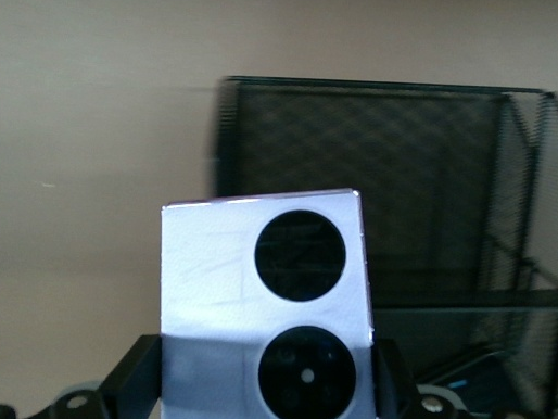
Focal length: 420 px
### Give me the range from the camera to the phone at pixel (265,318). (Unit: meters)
0.151

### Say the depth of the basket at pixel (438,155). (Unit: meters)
0.377

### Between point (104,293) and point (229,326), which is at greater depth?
point (104,293)

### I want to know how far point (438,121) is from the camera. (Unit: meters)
0.369

